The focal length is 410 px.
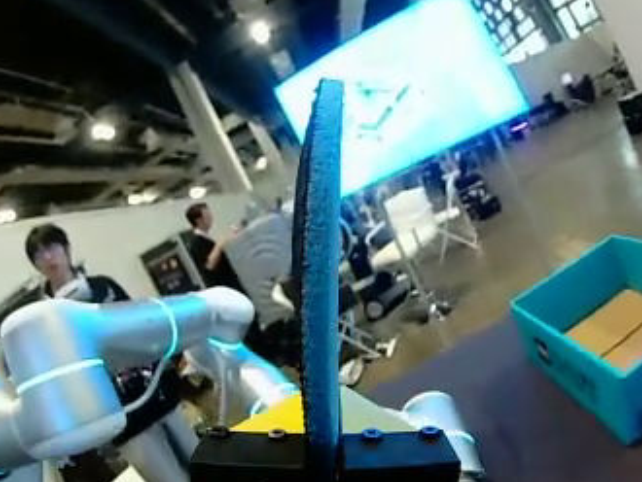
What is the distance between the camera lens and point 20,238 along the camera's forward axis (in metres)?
3.17

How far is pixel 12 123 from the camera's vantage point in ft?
13.04

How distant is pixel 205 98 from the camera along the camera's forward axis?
6.06 m

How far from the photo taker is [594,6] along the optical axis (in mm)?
4621

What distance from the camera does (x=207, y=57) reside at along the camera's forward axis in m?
6.24

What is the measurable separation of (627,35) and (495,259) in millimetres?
4004

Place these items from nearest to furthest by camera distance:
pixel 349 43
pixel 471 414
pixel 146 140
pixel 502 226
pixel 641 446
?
pixel 641 446 < pixel 471 414 < pixel 349 43 < pixel 502 226 < pixel 146 140

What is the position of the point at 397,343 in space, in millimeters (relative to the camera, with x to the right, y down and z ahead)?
(578, 770, 2993)

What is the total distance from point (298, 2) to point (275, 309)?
17.819 feet

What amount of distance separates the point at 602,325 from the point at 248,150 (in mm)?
6694

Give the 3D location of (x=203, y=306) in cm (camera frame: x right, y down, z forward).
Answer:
(-20.2, 11.2, 67.9)

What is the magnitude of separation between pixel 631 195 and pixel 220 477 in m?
3.91

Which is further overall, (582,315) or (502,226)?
(502,226)

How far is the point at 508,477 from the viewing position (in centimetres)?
50.6

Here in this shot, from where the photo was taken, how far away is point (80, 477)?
2.24 meters

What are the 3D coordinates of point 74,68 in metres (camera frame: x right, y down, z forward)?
(-3.399, -2.362, 4.555)

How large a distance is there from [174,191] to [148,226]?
1.55m

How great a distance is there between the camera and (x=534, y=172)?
5123mm

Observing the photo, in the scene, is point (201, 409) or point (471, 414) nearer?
point (471, 414)

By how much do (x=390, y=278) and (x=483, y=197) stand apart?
6.145 feet

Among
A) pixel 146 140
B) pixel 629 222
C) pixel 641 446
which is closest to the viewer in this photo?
pixel 641 446

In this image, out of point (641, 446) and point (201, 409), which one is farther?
point (201, 409)

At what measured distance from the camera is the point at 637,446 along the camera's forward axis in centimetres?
39.7
